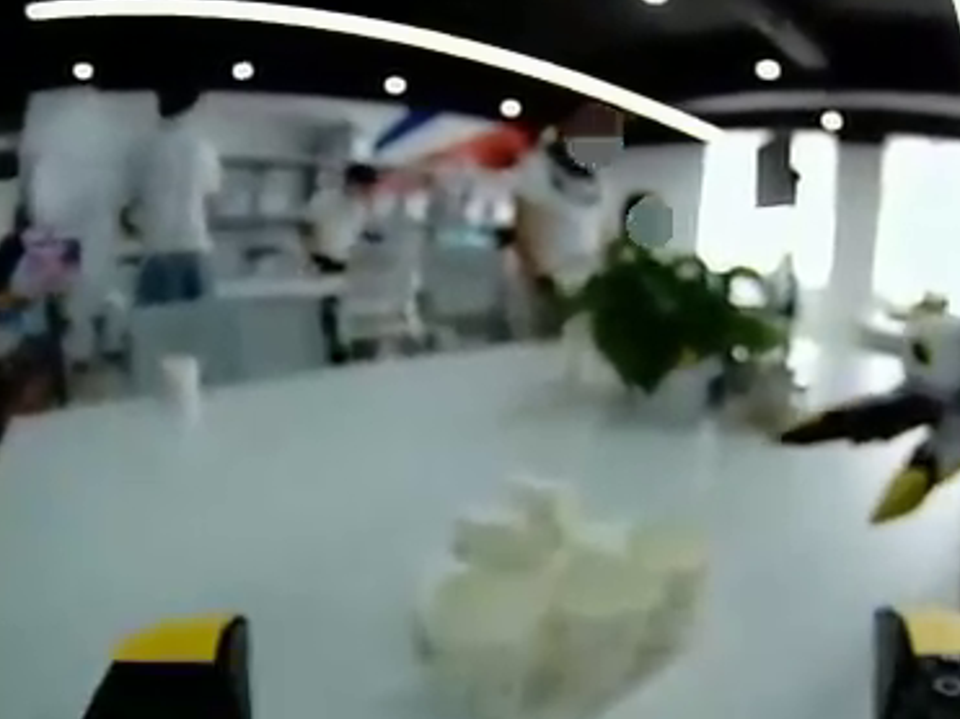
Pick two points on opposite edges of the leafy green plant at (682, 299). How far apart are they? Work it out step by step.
Physical size ≈ 30.0 cm
Edge pixels: (592, 330), (759, 274)
Apparent size = √((759 − 592)² + (330 − 274)²) = 176 px
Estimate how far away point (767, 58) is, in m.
3.816
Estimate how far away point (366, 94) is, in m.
4.861
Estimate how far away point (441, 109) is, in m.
5.515
